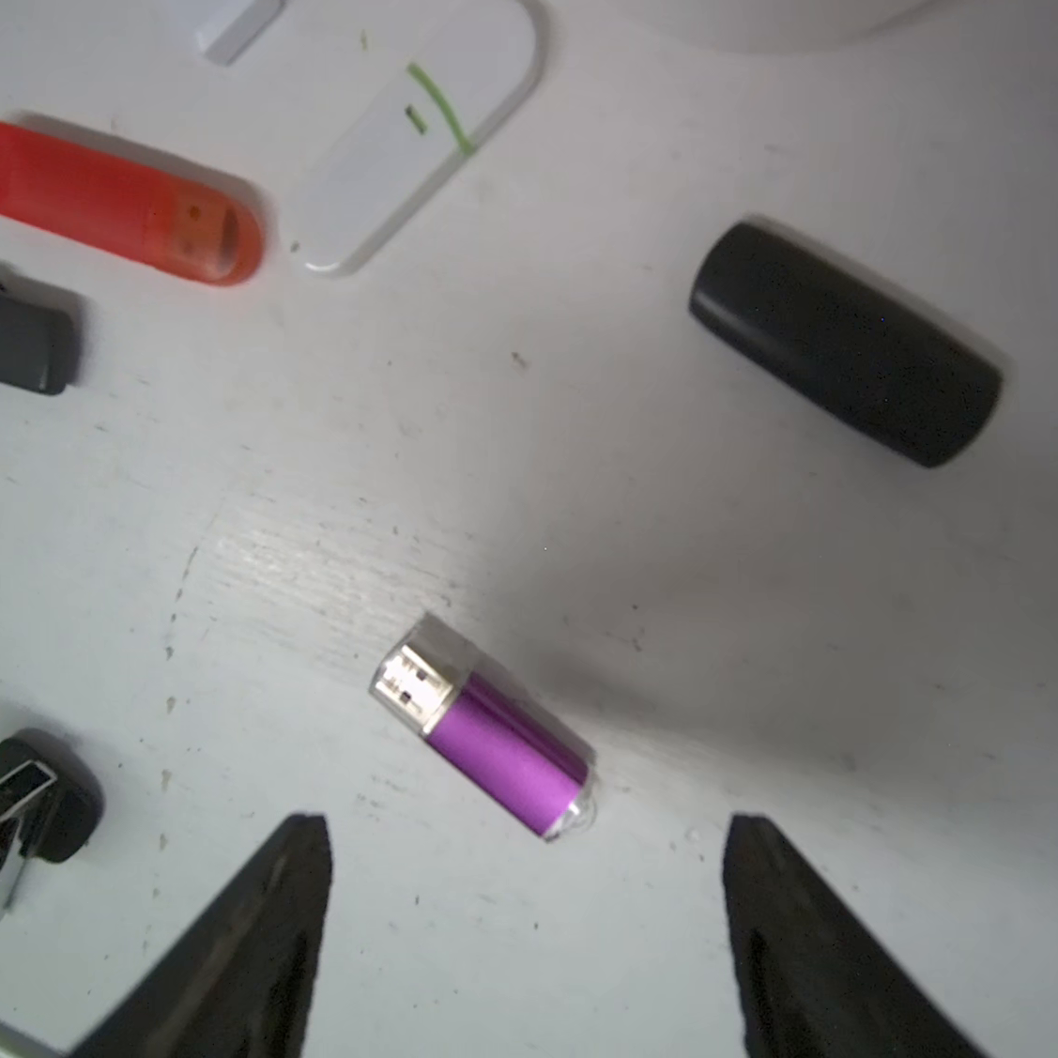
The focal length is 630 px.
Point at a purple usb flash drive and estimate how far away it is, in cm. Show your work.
Position in the image: (430, 684)
Edge pixels: (460, 770), (517, 705)
Span in pixels = sqrt((517 - 460)^2 + (770 - 705)^2) = 86 px
True span ≈ 1.7 cm
Depth = focal length * true span / span in pixels = 630 * 1.7 / 86 = 12.5 cm
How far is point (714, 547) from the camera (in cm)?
12.5
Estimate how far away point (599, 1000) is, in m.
0.146
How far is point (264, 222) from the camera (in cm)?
12.8
